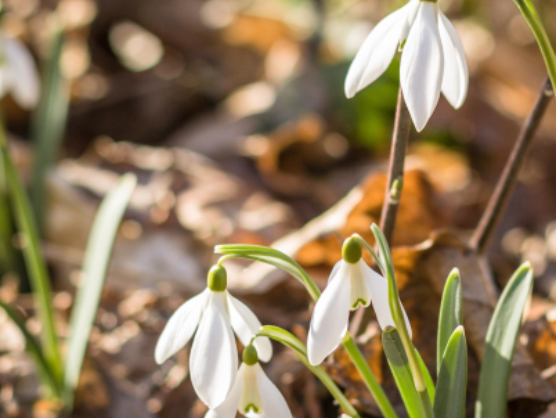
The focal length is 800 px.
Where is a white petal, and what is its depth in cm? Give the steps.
Location: (422, 65)
Edge pixels: (418, 129), (425, 2)
Size in pixels = sqrt((425 - 418)**2 + (129 - 2)**2) = 127 px
True size ~ 2.1 cm
Depth = focal length * true size / size in pixels = 800 * 2.1 / 127 = 13.2 cm
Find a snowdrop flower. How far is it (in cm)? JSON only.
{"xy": [418, 53], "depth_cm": 13.0}
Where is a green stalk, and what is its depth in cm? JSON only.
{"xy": [22, 216], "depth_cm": 20.3}
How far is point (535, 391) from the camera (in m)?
0.17
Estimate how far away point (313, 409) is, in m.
0.19
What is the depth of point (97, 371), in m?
0.22
